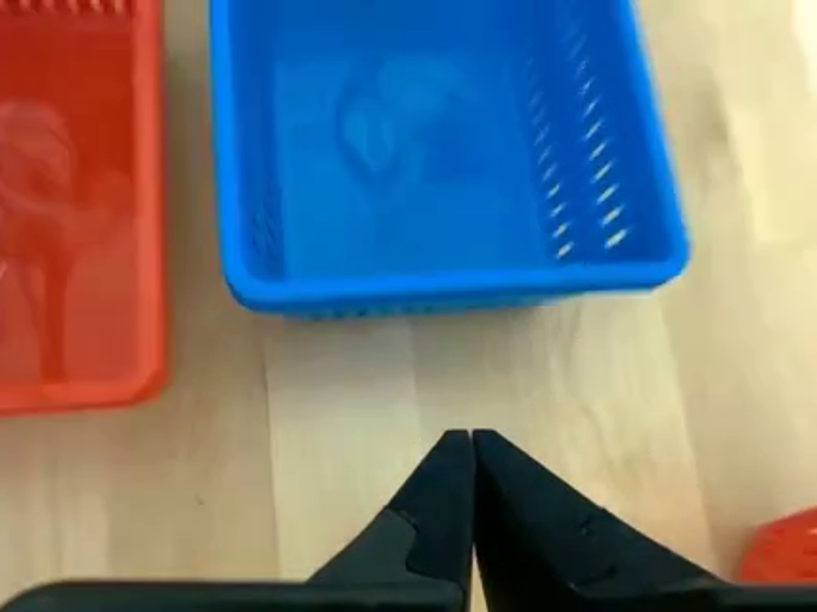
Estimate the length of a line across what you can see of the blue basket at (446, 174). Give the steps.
True size ≈ 11.7 cm
Edge pixels: (216, 160), (664, 149)
Size in pixels = sqrt((664 - 216)^2 + (160 - 149)^2) = 448 px
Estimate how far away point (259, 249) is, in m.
0.159
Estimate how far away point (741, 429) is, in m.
0.214
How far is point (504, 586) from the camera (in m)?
0.082
